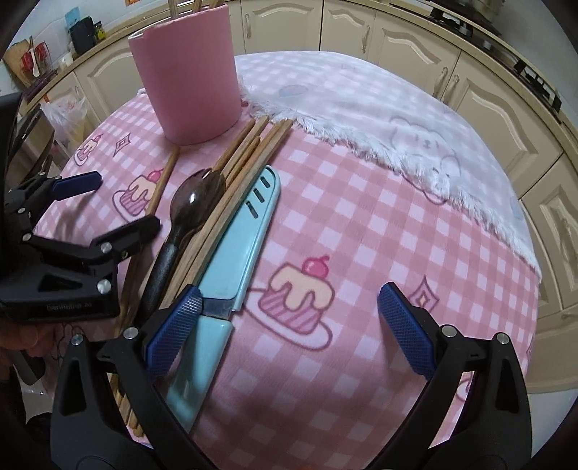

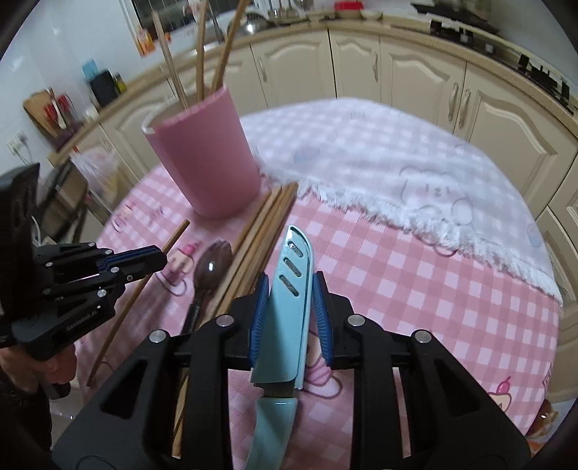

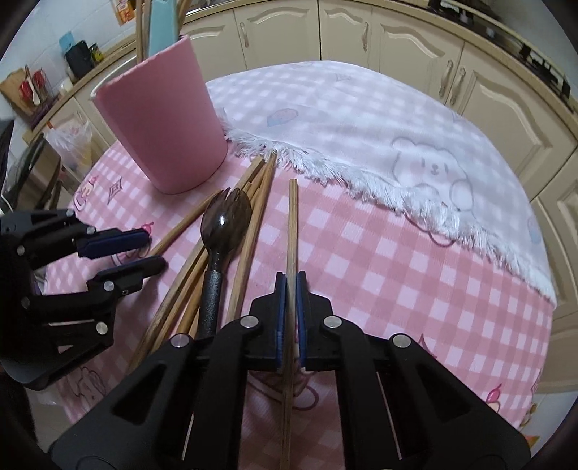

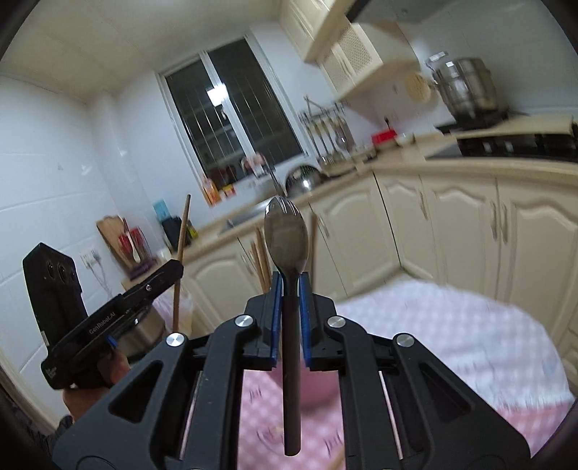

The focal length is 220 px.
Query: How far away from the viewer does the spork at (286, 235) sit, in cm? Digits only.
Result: 12.1
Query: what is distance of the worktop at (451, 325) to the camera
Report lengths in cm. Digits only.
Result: 23.6
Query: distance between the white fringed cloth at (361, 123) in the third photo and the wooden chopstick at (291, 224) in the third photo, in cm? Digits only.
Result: 11.9
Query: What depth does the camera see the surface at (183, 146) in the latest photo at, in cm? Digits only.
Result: 156.7
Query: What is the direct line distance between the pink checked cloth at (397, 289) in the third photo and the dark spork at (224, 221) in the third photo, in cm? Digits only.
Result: 11.5
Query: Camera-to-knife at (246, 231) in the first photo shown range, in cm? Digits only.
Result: 12.9
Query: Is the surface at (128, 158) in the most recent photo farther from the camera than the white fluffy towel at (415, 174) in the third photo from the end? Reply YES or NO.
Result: YES
